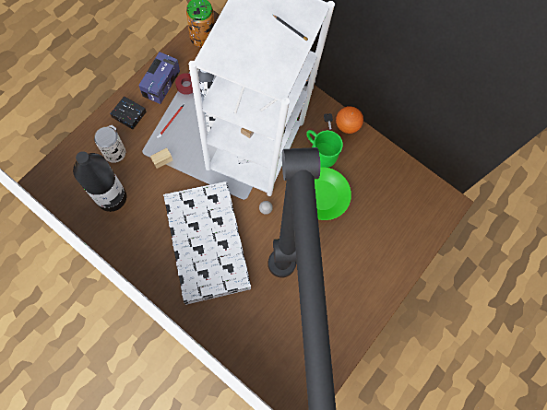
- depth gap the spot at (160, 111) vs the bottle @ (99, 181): 0.33 m
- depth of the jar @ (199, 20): 1.59 m
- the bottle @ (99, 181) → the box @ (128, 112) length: 0.36 m
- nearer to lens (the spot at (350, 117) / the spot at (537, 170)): the spot at (350, 117)
